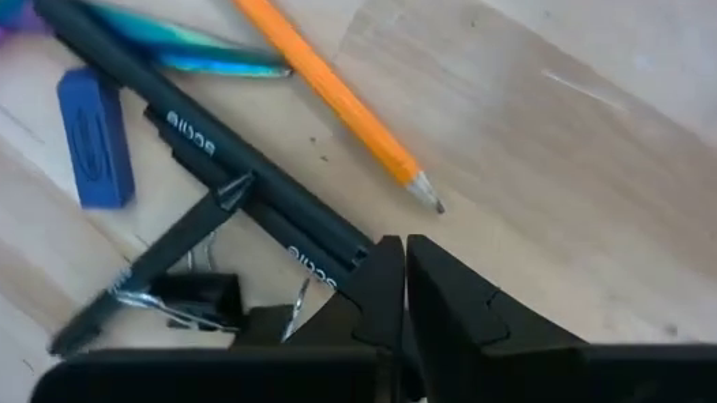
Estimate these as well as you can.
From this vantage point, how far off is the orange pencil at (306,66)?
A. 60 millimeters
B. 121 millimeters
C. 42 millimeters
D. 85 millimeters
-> B
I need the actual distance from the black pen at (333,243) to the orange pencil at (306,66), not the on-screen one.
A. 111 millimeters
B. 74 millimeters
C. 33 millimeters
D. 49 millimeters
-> D
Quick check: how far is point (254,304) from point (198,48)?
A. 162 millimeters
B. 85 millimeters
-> B
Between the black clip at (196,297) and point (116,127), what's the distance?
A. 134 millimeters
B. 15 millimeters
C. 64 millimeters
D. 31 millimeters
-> C
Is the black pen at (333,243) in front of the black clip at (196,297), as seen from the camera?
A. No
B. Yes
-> B
